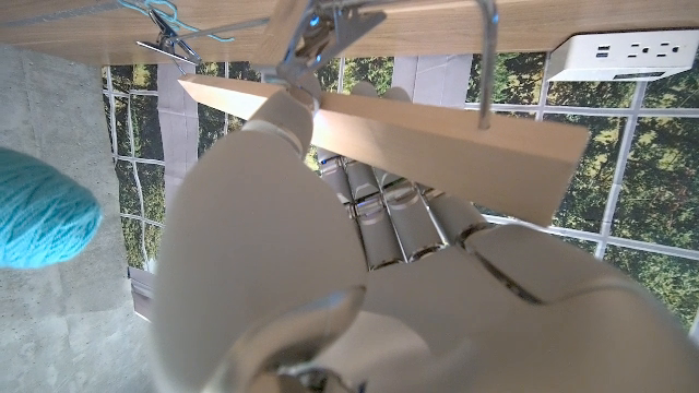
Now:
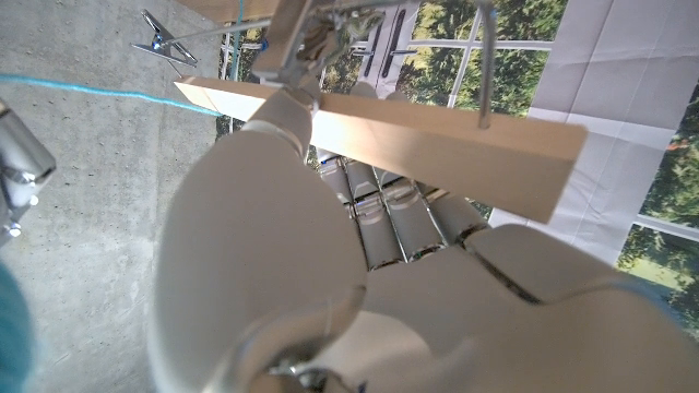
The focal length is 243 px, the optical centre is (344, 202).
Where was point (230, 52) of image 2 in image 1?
[117, 97]
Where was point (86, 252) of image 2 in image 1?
out of view
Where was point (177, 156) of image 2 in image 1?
hidden
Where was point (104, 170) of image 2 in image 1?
out of view
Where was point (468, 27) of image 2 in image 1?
[335, 87]
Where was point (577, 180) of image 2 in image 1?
hidden
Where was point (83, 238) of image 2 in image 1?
out of view
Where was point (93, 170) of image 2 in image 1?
out of view
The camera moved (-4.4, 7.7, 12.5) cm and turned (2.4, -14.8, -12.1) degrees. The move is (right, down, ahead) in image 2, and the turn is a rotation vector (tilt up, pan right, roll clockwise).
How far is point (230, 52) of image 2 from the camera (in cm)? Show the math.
In image 1: (117, 97)
Lens distortion: small, but non-square pixels can throw off triangulation
Depth by eye ≈ 88.4 cm
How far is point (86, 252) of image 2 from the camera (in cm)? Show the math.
In image 1: out of view, so can't triangulate
Depth by eye ≈ 82.7 cm
